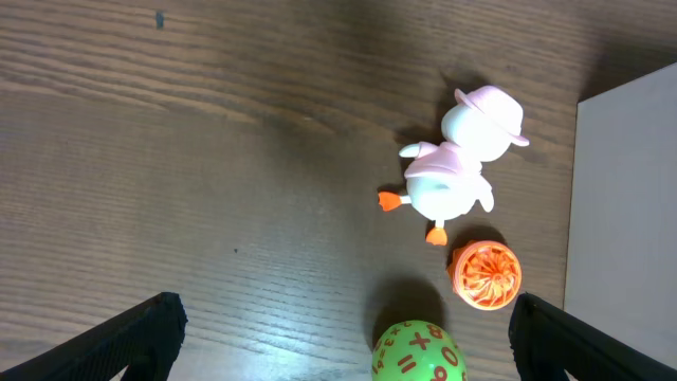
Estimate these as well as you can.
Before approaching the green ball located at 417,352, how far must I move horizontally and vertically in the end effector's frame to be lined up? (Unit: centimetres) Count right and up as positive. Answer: (+5.0, -11.8)
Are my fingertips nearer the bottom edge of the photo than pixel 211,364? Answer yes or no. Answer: no
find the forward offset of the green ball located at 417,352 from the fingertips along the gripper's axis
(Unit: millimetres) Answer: 81
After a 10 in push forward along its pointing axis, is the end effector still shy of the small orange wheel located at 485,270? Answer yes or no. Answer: no
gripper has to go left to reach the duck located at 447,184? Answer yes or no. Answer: no
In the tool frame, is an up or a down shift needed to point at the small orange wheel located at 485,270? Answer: down
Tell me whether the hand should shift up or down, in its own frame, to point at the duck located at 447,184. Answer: down
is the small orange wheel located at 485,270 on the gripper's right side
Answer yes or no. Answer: yes
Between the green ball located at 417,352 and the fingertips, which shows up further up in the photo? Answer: the fingertips
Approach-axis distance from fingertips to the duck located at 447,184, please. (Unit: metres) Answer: 0.141
